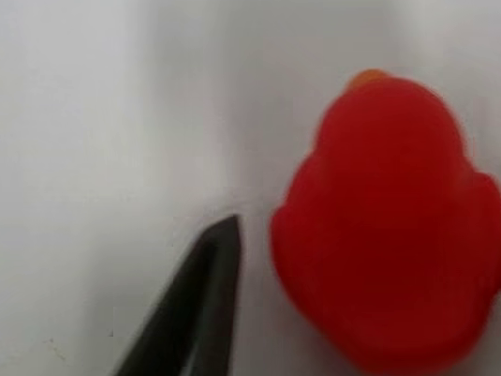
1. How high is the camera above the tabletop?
~12.8 centimeters.
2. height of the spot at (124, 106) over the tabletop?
~0.0 centimeters.
